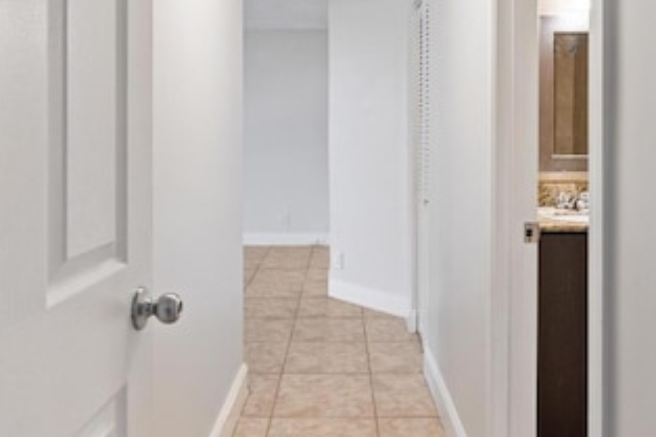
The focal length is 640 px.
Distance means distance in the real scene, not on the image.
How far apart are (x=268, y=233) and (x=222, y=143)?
189 inches

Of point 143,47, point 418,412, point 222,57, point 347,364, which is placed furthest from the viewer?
point 347,364

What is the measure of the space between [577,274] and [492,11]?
113 cm

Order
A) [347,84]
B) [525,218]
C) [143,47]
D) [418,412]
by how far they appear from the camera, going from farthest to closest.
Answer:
1. [347,84]
2. [418,412]
3. [525,218]
4. [143,47]

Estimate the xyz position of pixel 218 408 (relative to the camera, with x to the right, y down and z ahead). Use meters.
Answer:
(-0.42, 0.72, 2.64)

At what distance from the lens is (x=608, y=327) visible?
109 cm

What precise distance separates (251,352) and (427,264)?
1152 mm

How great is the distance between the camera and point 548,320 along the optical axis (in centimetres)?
250

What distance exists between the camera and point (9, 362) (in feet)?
2.26

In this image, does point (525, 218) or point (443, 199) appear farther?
point (443, 199)

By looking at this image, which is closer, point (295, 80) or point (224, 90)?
point (224, 90)

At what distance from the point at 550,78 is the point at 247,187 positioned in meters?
4.65

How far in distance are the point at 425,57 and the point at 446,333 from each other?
159cm

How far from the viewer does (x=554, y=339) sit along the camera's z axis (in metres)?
2.51

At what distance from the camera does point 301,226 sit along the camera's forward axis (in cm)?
739

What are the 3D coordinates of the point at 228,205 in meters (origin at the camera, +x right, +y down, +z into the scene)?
(-0.43, -0.06, 2.80)

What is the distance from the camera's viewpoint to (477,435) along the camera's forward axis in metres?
2.28

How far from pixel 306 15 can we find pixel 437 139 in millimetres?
3692

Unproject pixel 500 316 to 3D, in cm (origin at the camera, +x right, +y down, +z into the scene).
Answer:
(52, 28, 197)

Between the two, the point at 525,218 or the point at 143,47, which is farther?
the point at 525,218

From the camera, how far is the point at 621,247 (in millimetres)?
1035

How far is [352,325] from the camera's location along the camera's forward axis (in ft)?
14.4

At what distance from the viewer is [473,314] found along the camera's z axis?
2329mm
